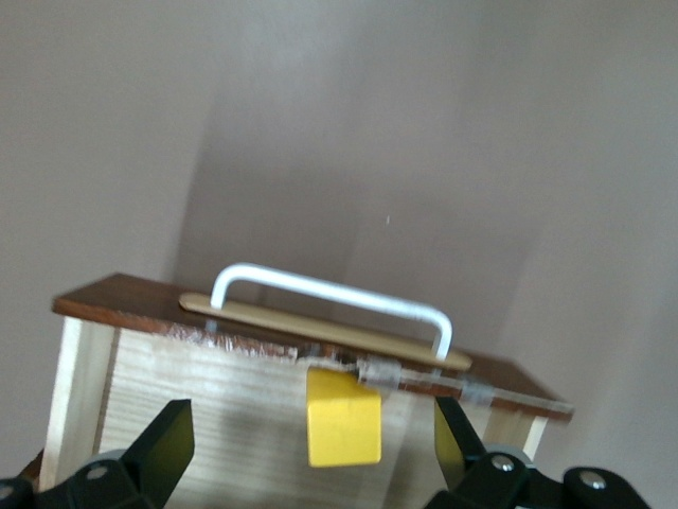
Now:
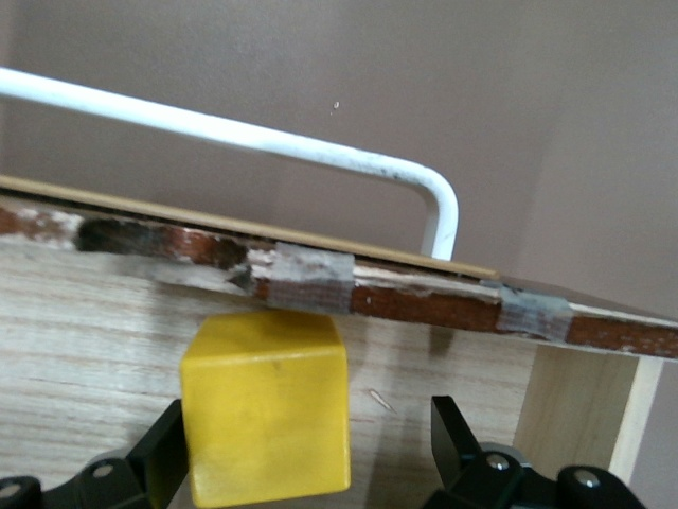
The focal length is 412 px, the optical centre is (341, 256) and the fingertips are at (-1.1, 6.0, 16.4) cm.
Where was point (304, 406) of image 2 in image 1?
[360, 423]
